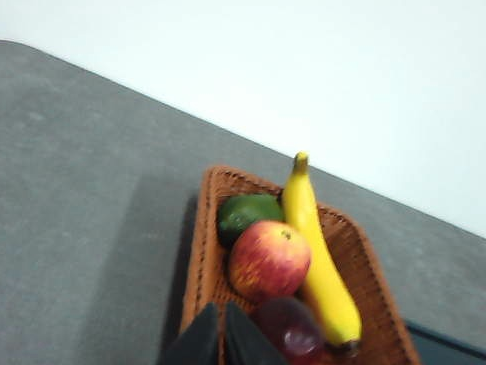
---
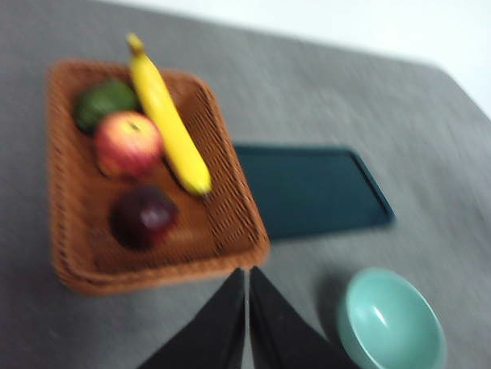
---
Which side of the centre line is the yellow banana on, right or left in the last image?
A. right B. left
B. left
